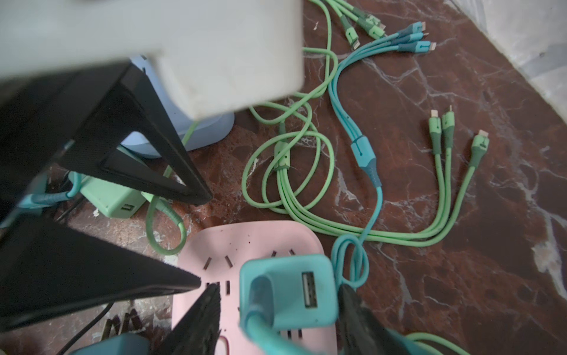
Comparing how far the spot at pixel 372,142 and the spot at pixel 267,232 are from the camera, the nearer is the spot at pixel 267,232.
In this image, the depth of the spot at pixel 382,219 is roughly 16.6 cm.
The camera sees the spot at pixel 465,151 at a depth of 18.1 cm.
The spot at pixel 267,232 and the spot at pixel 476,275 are 16.6 cm apart.
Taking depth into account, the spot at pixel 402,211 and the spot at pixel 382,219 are 1.8 cm apart.
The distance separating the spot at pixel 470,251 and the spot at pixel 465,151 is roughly 8.2 cm.
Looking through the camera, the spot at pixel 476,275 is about 15.4 cm away.
